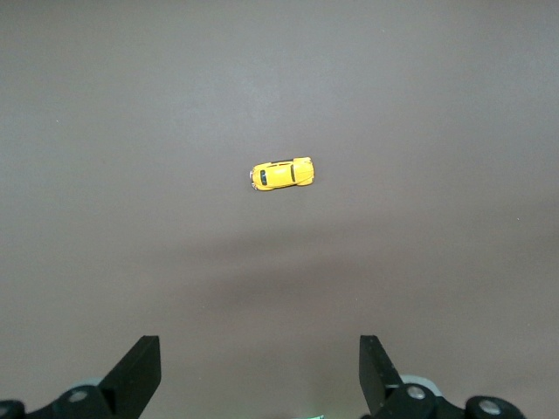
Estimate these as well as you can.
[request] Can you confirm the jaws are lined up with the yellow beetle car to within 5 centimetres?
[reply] No
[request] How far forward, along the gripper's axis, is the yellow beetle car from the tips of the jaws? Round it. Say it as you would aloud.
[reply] Forty-one centimetres
